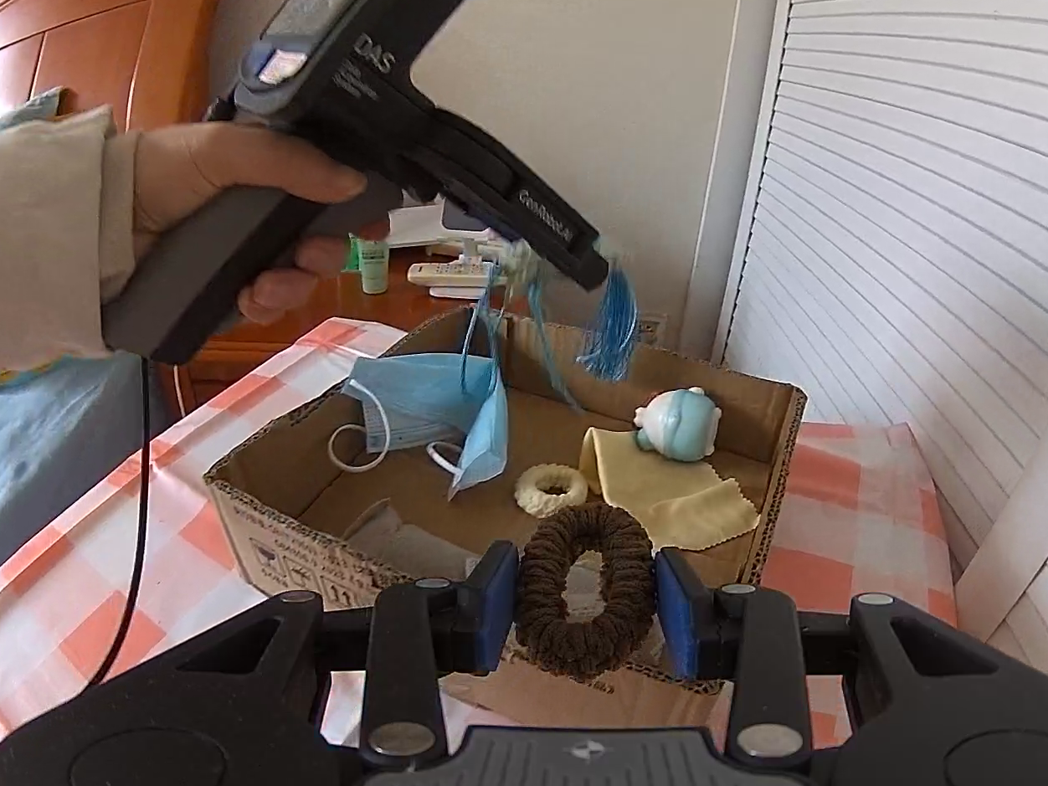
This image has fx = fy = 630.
Tap the blue face mask on its left side, camera view. Does the blue face mask end up farther or closer, relative to the blue-white toy?
A: farther
B: closer

B

If a scanner swept across the photo starting from its left edge, which would it reach first, the blue face mask or the blue-white toy?
A: the blue face mask
B: the blue-white toy

A

